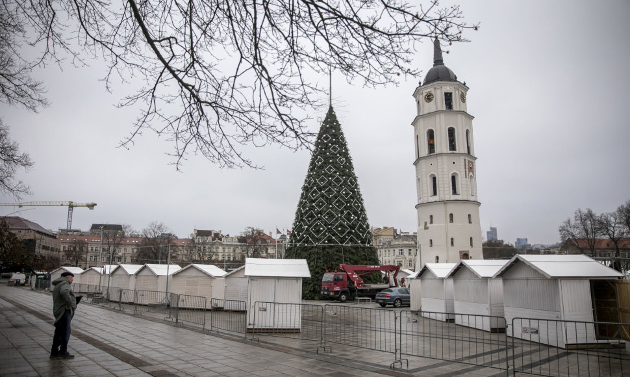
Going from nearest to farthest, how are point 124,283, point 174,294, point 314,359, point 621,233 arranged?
point 314,359, point 174,294, point 124,283, point 621,233

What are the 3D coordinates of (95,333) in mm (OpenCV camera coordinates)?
(-6638, 4396, 12211)

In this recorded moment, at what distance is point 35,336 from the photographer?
11055 millimetres

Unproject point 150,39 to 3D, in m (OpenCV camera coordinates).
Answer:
(-2.31, -2.08, 5.66)

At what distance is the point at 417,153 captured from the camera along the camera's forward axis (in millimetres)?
48156

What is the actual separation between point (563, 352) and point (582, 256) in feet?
13.5

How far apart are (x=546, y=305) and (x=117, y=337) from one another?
42.3 ft

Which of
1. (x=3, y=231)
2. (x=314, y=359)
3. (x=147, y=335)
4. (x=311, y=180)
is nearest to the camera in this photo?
(x=314, y=359)

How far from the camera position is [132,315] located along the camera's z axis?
1880cm

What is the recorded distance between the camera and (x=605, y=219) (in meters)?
53.8

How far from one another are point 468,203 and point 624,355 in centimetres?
3476

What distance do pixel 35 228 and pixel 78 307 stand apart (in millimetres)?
68834

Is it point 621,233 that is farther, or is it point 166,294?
point 621,233

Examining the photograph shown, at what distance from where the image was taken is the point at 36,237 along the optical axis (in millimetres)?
71625

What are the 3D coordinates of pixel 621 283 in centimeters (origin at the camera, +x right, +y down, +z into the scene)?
(926, 285, 1217)

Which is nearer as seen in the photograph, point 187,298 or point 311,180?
point 187,298

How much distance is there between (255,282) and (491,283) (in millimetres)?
9146

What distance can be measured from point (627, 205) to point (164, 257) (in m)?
74.4

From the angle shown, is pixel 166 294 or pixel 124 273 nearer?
pixel 166 294

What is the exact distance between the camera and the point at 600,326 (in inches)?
488

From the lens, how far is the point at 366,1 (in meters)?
5.09

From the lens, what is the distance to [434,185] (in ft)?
150

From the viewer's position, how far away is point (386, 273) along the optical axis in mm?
34531
